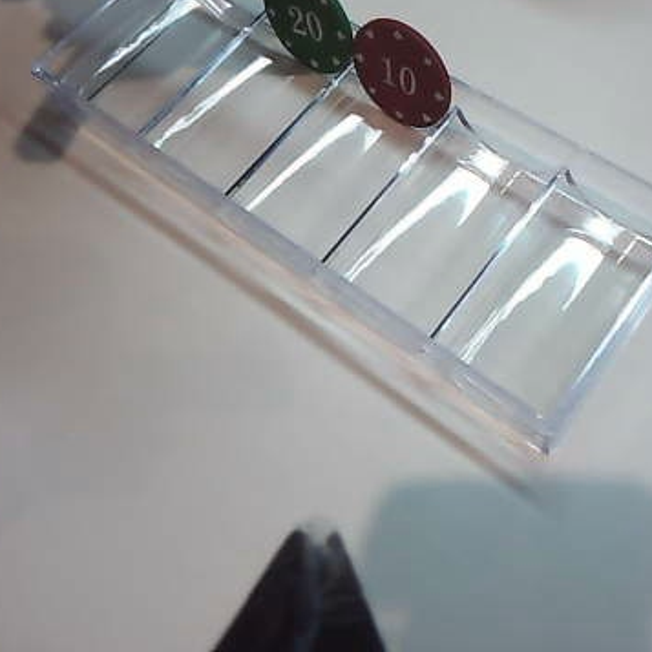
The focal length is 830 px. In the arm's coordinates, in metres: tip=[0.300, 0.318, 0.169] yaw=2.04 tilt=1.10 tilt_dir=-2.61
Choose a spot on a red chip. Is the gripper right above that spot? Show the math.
Red chip: at (404, 75)
Where the gripper would land: (416, 635)
Offset right in the picture ≈ -0.003 m
Offset up in the picture ≈ 0.154 m
Picture right, in the arm's axes = (cos(yaw), sin(yaw)) = (cos(2.04), sin(2.04)) = (-0.452, 0.892)
Picture up, in the arm's axes = (-sin(yaw), cos(yaw)) = (-0.892, -0.452)
Move = offset right × picture right + offset up × picture up = -0.003 × (-0.452, 0.892) + 0.154 × (-0.892, -0.452) = (-0.136, -0.072) m
Target = tip + move = (0.300, 0.318) + (-0.136, -0.072) = (0.164, 0.246) m
Distance to move = √((-0.136)² + (-0.072)²) = 0.154 m
Lined up (within 0.02 m)? 0.154 ≥ 0.02, so no
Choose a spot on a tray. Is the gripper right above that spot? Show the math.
Tray: at (501, 254)
Where the gripper would land: (416, 635)
Offset right in the picture ≈ 0.025 m
Offset up in the picture ≈ 0.103 m
Picture right, in the arm's axes = (cos(yaw), sin(yaw)) = (cos(2.04), sin(2.04)) = (-0.452, 0.892)
Picture up, in the arm's axes = (-sin(yaw), cos(yaw)) = (-0.892, -0.452)
Move = offset right × picture right + offset up × picture up = 0.025 × (-0.452, 0.892) + 0.103 × (-0.892, -0.452) = (-0.103, -0.024) m
Target = tip + move = (0.300, 0.318) + (-0.103, -0.024) = (0.197, 0.294) m
Distance to move = √((-0.103)² + (-0.024)²) = 0.106 m
Lined up (within 0.02 m)? 0.106 ≥ 0.02, so no
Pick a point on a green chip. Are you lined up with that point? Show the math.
Green chip: at (305, 13)
Where the gripper would land: (416, 635)
Offset right in the picture ≈ -0.035 m
Offset up in the picture ≈ 0.179 m
Picture right, in the arm's axes = (cos(yaw), sin(yaw)) = (cos(2.04), sin(2.04)) = (-0.452, 0.892)
Picture up, in the arm's axes = (-sin(yaw), cos(yaw)) = (-0.892, -0.452)
Move = offset right × picture right + offset up × picture up = -0.035 × (-0.452, 0.892) + 0.179 × (-0.892, -0.452) = (-0.144, -0.112) m
Target = tip + move = (0.300, 0.318) + (-0.144, -0.112) = (0.156, 0.206) m
Distance to move = √((-0.144)² + (-0.112)²) = 0.182 m
Lined up (within 0.02 m)? 0.182 ≥ 0.02, so no
